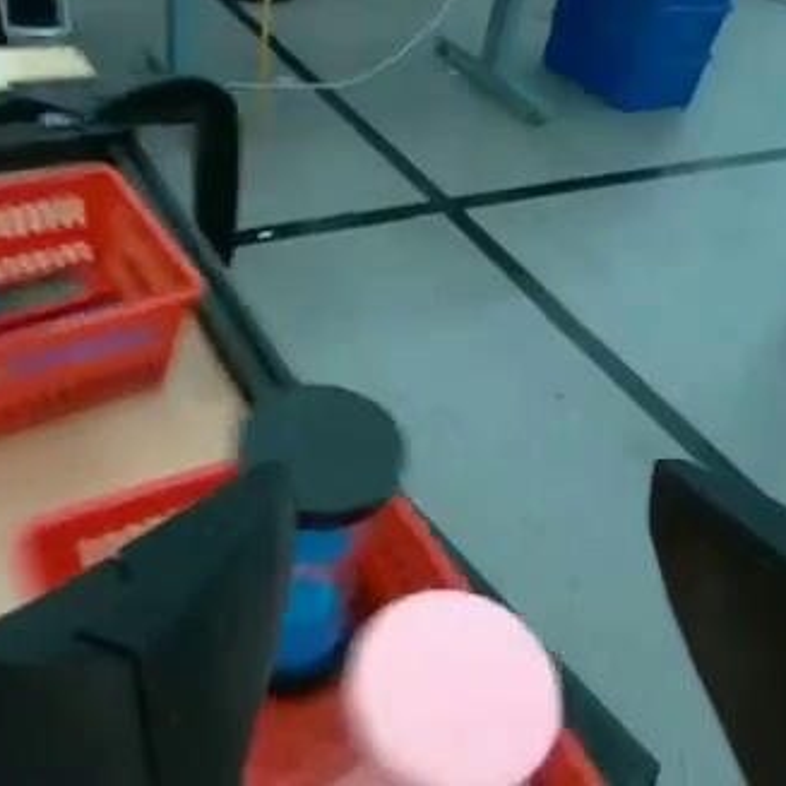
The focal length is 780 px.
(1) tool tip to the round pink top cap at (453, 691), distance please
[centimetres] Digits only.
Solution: 6.6
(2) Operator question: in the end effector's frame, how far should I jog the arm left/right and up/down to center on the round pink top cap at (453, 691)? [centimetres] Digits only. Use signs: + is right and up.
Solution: 0.1, -6.1
